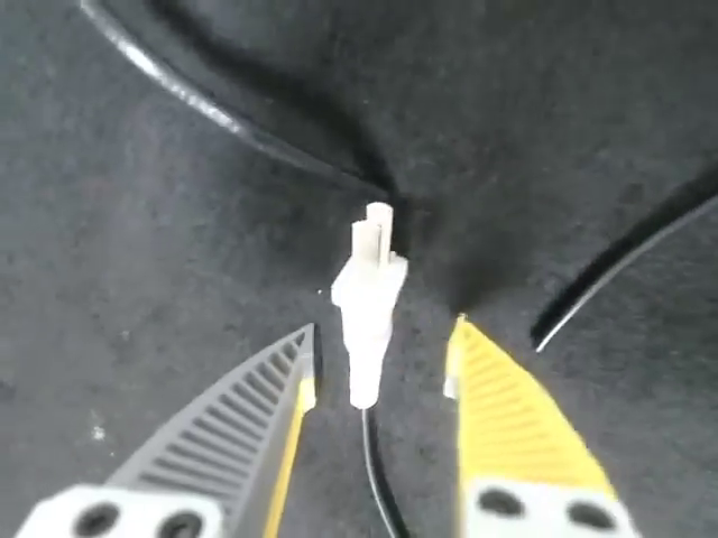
Straight-line distance, the black table @ (136, 235) to the loose plug @ (369, 300)? In cm, please. Tell me briefly.
Answer: About 7.5 centimeters apart.
Tell me whether the spot at pixel (57, 518) is closer to the camera than the loose plug @ (369, 300). (Y/N)
Answer: Y
What's the depth to the spot at pixel (214, 215)? In cm, please. Tell me briefly.
Answer: Estimated at 14.1 centimeters.
Guess how far the black table @ (136, 235) is from the lens. In cm, please. Tell me briefly.
Answer: Roughly 14.8 centimeters from the viewpoint.
The spot at pixel (450, 126) — depth? In cm, please. Tell me briefly.
Answer: About 12.0 centimeters from the camera.
how far is it the spot at pixel (654, 405) to the spot at pixel (220, 191)
In cm, please. Tell me briefly.
Answer: Somewhere around 12.7 centimeters.
